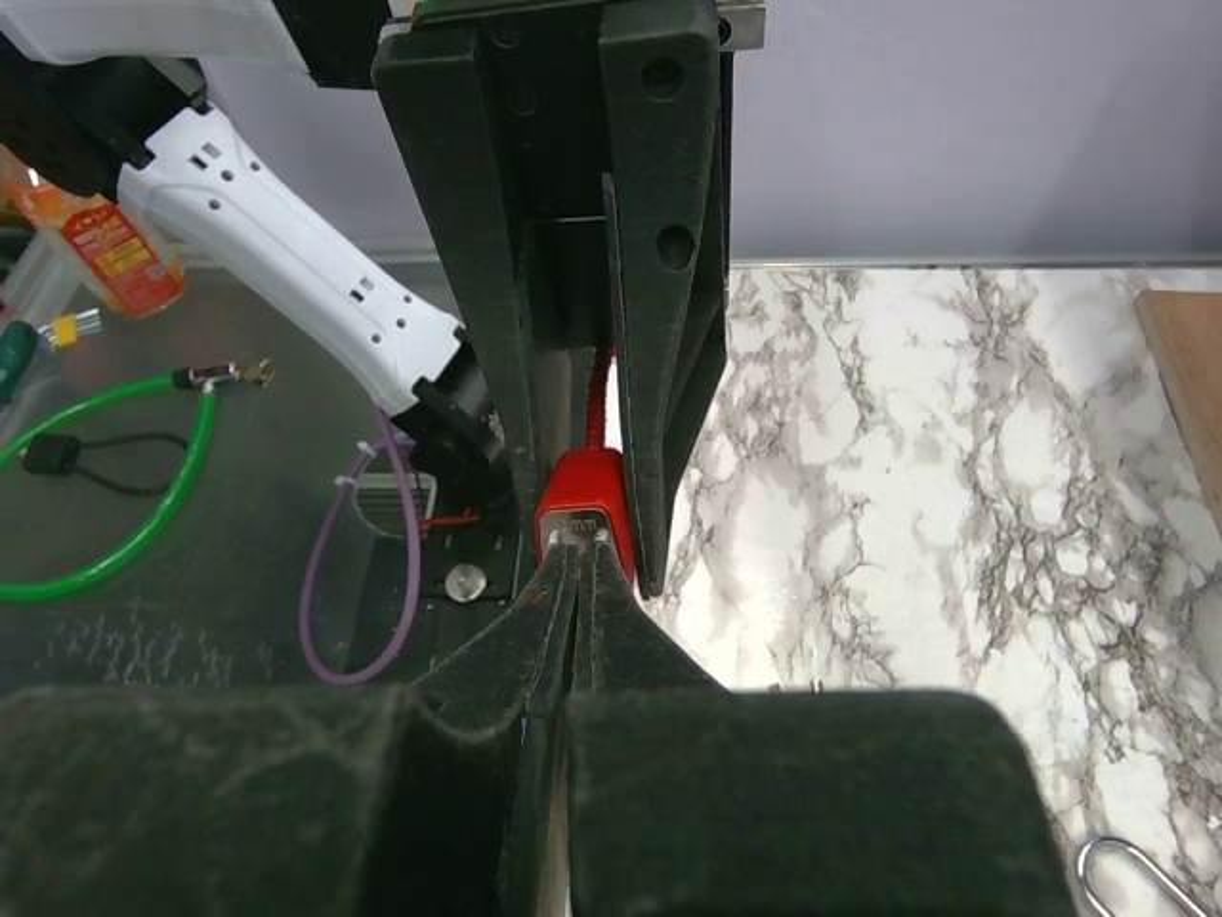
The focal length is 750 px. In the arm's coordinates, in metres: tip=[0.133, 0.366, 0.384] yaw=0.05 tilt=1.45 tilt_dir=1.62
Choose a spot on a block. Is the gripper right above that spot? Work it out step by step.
Block: at (581, 501)
Where the gripper would land: (635, 825)
Error right in the picture ~ -0.001 m
Error up in the picture ~ 0.016 m
Picture right, in the arm's axes = (cos(yaw), sin(yaw)) = (cos(0.05), sin(0.05)) = (0.999, 0.050)
Picture up, in the arm's axes = (-sin(yaw), cos(yaw)) = (-0.050, 0.999)
Move = error right * picture right + error up * picture up = -0.001 * (0.999, 0.050) + 0.016 * (-0.050, 0.999) = (-0.002, 0.016) m
Goal = tip + move = (0.133, 0.366) + (-0.002, 0.016) = (0.131, 0.382) m
Length of the move = sqrt((-0.002)**2 + 0.016**2) = 0.016 m
Lined up (within 0.02 m)? 0.016 < 0.02, so yes
